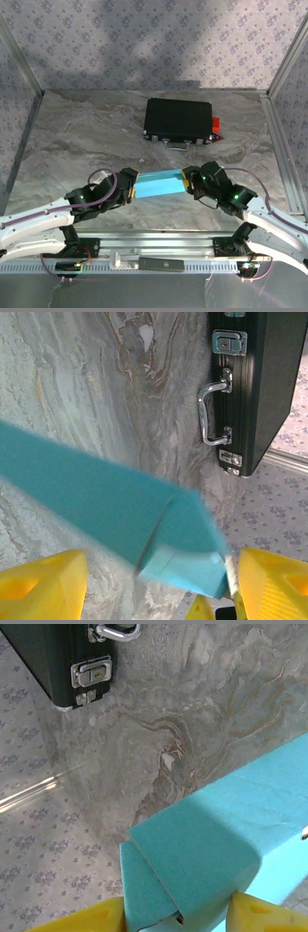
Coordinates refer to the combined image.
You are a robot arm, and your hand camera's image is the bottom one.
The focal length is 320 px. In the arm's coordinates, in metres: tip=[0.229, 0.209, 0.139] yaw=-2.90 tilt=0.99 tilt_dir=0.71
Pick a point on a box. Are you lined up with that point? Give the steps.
Box: at (264, 817)
Spot straight below the gripper: (180, 912)
Gap right in the image ≈ -0.003 m
Gap up in the image ≈ 0.013 m
Image right, in the arm's axes = (cos(yaw), sin(yaw)) = (cos(-2.90), sin(-2.90)) = (-0.971, -0.239)
Image up, in the arm's axes = (-sin(yaw), cos(yaw)) = (0.239, -0.971)
Move = gap right × image right + gap up × image up = -0.003 × (-0.971, -0.239) + 0.013 × (0.239, -0.971) = (0.006, -0.012) m
Target = tip + move = (0.229, 0.209) + (0.006, -0.012) = (0.235, 0.197) m
Distance to move = √(0.006² + (-0.012)²) = 0.013 m
Lined up (within 0.02 m)? 0.013 < 0.02, so yes
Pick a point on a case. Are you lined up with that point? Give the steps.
Case: at (55, 640)
Spot straight below the gripper: (180, 912)
Gap right in the image ≈ -0.235 m
Gap up in the image ≈ -0.006 m (measured parallel to the ground, though from here the point appears above the landing spot)
Image right, in the arm's axes = (cos(yaw), sin(yaw)) = (cos(-2.90), sin(-2.90)) = (-0.971, -0.239)
Image up, in the arm's axes = (-sin(yaw), cos(yaw)) = (0.239, -0.971)
Move = gap right × image right + gap up × image up = -0.235 × (-0.971, -0.239) + (-0.006) × (0.239, -0.971) = (0.227, 0.062) m
Target = tip + move = (0.229, 0.209) + (0.227, 0.062) = (0.456, 0.271) m
Distance to move = √(0.227² + 0.062²) = 0.235 m
Lined up (within 0.02 m)? 0.235 ≥ 0.02, so no
